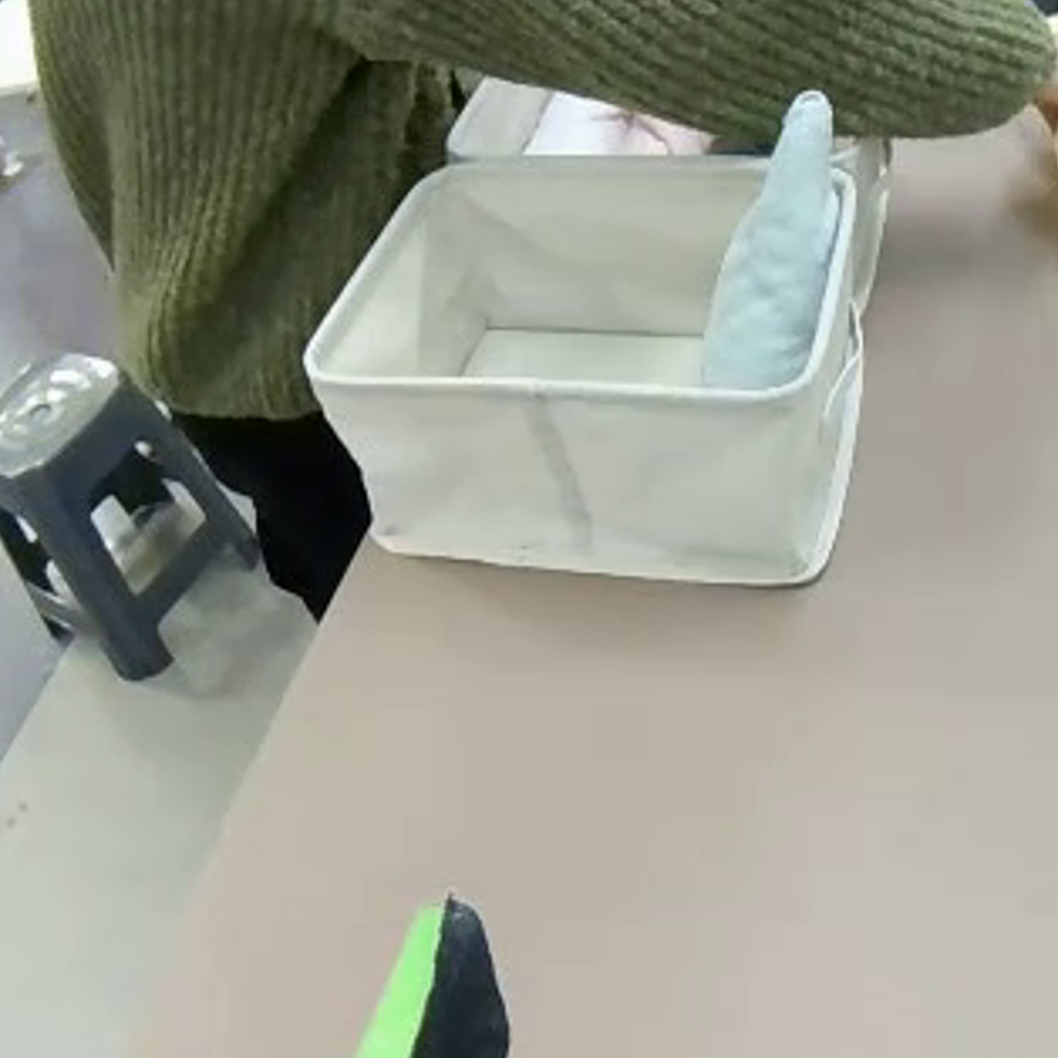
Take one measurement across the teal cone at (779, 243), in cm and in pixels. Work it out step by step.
True span ≈ 5.0 cm
Endpoints: (737, 233), (825, 255)
Span in the image = √((825 - 737)² + (255 - 233)²) = 91 px
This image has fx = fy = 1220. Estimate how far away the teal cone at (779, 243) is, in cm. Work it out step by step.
Depth = focal length · true span / span in the image = 1220 · 5.0 / 91 = 67.0 cm
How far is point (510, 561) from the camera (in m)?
0.71
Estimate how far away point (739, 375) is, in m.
0.66
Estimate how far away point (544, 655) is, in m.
0.66
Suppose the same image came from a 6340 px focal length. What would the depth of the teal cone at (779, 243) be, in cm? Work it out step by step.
Depth = focal length · true span / span in the image = 6340 · 5.0 / 91 = 348.4 cm
